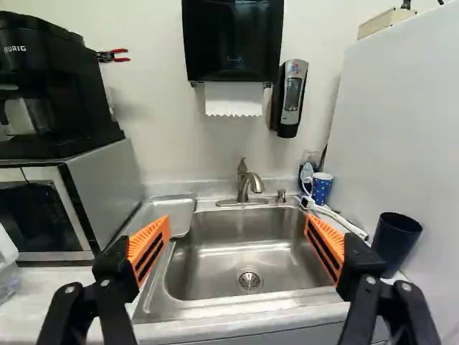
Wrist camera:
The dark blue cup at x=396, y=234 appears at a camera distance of 408mm.
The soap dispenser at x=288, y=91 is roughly 124mm across.
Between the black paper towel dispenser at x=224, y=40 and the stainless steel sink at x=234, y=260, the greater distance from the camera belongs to the stainless steel sink.
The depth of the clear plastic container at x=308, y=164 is 834mm.
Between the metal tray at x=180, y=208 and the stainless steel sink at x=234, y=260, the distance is 344mm.
